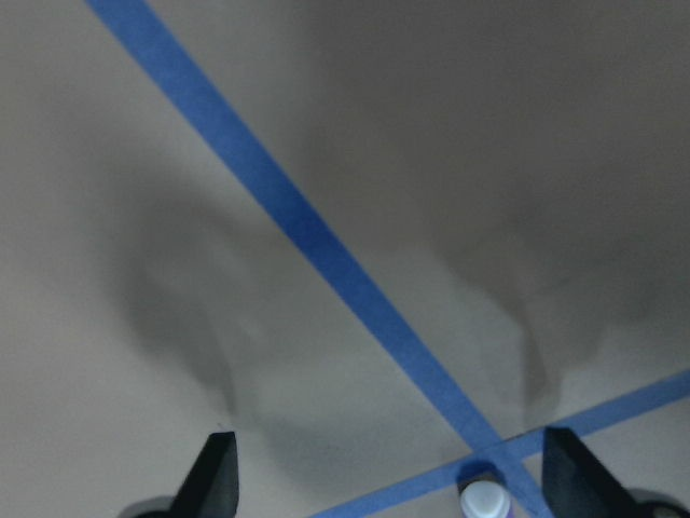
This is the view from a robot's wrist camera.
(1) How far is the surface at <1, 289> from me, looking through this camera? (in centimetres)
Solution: Around 13.6 cm
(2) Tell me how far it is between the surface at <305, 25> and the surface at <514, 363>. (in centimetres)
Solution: Around 10.1 cm
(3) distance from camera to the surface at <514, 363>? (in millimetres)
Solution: Around 139 mm
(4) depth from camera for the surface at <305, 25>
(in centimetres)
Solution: Around 10.0 cm
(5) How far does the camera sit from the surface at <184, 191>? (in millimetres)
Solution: Around 119 mm
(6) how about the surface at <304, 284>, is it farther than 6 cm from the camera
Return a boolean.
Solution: True
